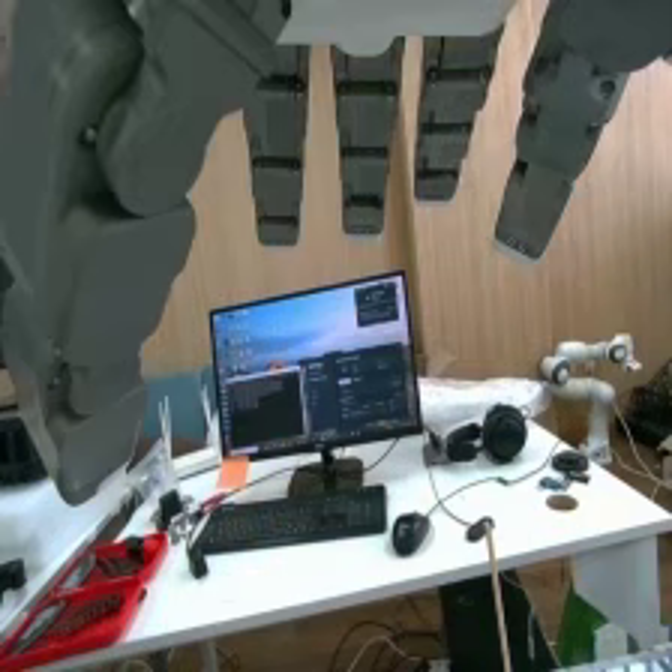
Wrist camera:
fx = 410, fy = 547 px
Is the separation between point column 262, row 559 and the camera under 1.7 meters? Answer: yes
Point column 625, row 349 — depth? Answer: 2.44 meters
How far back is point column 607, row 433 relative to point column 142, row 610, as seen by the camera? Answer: 1.70 meters
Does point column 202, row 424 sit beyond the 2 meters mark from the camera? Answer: yes
